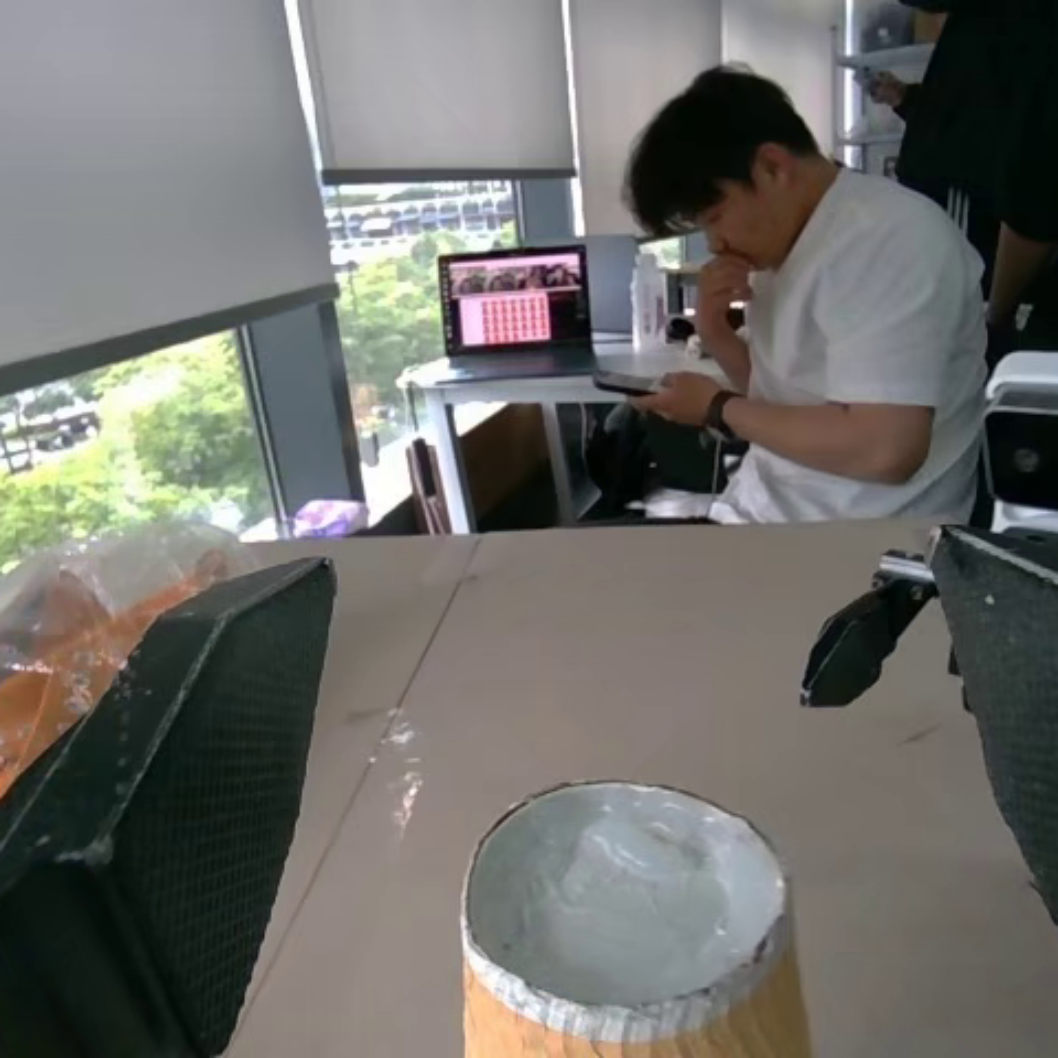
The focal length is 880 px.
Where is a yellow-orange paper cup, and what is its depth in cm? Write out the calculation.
Position in the image: (629, 909)
Edge pixels: (463, 920), (790, 920)
Apparent size = 790 - 463 = 327 px
Actual size: about 5.0 cm
Distance from the camera = focal length * actual size / apparent size = 880 * 5.0 / 327 = 13.5 cm
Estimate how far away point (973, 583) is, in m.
0.091
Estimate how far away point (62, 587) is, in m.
0.533
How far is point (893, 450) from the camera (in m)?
0.981
